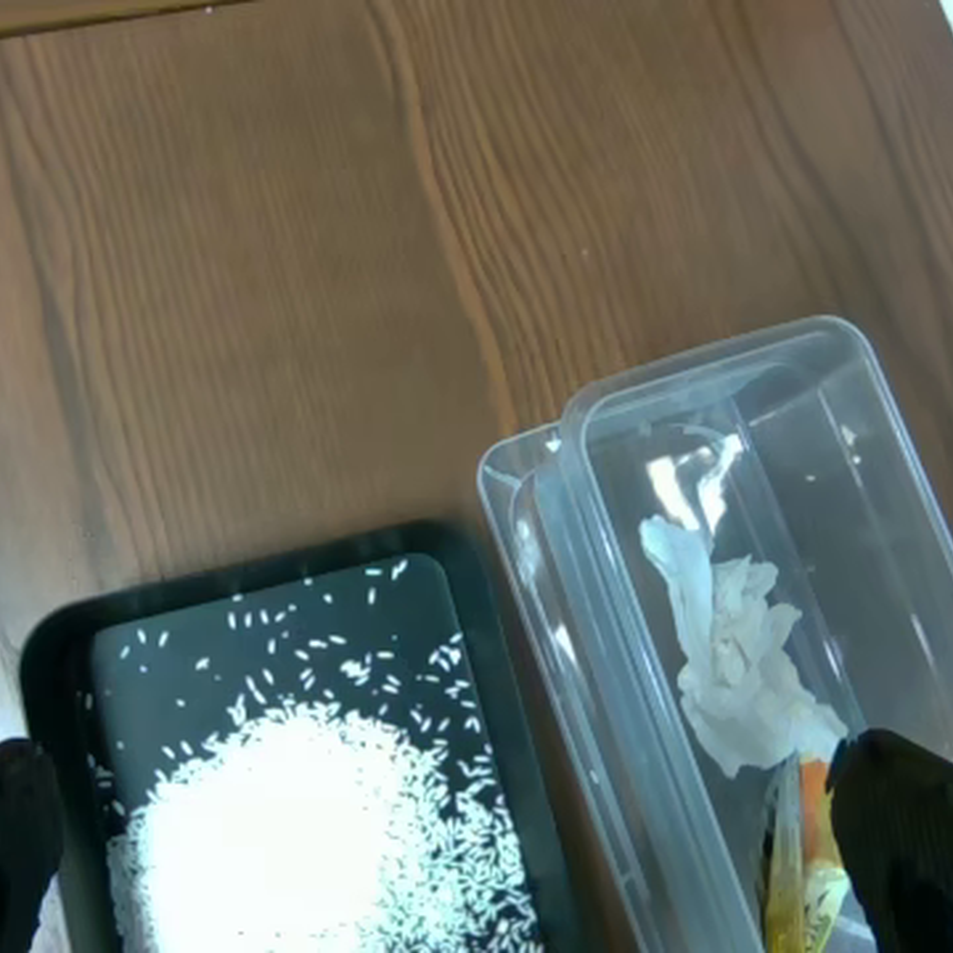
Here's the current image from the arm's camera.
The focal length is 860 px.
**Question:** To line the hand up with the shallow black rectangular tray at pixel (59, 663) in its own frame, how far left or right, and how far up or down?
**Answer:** Left by 16.1 cm, down by 15.7 cm.

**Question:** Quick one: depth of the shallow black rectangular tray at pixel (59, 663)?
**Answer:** Approx. 36.2 cm.

